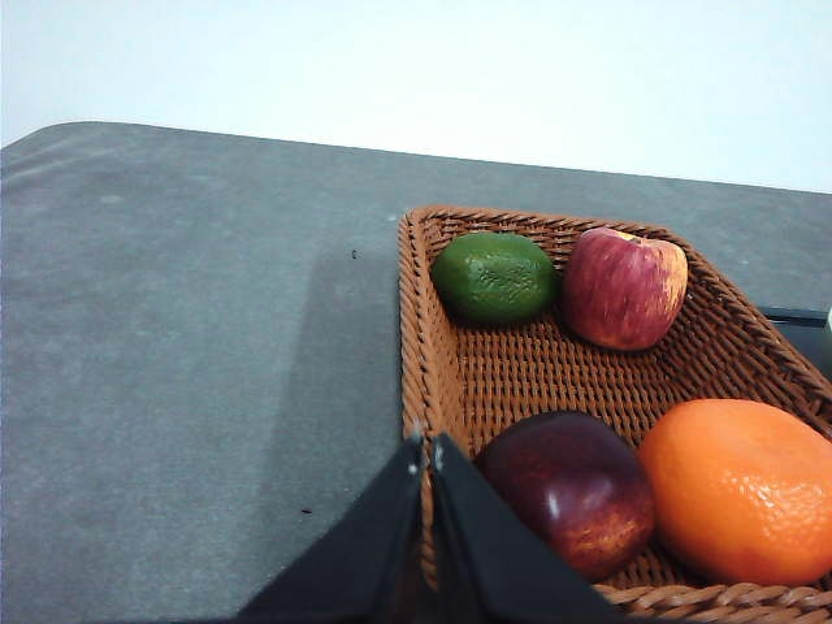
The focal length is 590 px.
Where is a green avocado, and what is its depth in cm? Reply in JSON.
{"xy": [494, 276], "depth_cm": 34.9}
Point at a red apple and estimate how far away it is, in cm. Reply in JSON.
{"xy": [624, 287], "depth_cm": 33.4}
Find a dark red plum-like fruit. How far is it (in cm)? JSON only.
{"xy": [575, 489], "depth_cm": 19.6}
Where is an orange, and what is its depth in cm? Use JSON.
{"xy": [737, 489], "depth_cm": 20.8}
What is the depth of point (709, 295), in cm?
35.5
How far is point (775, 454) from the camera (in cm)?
21.6
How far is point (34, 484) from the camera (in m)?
0.253
